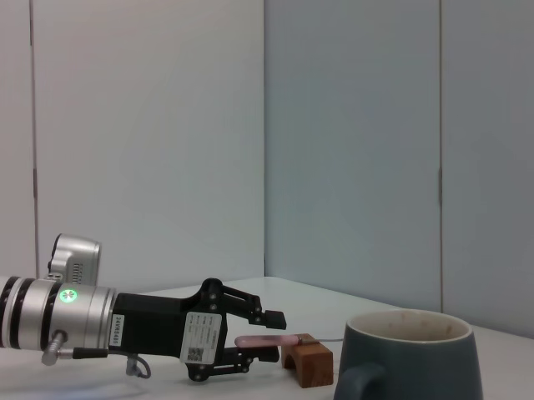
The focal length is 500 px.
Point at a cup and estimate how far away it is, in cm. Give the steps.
Location: (401, 354)
Opposite edges: (341, 354), (476, 354)
Apparent size = 476 − 341 = 135 px
Actual size ≈ 7.2 cm
Distance = focal length × actual size ÷ apparent size = 500 × 7.2 ÷ 135 = 26.7 cm
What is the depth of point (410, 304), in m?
0.73
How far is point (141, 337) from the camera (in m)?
0.41
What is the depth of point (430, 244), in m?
0.70
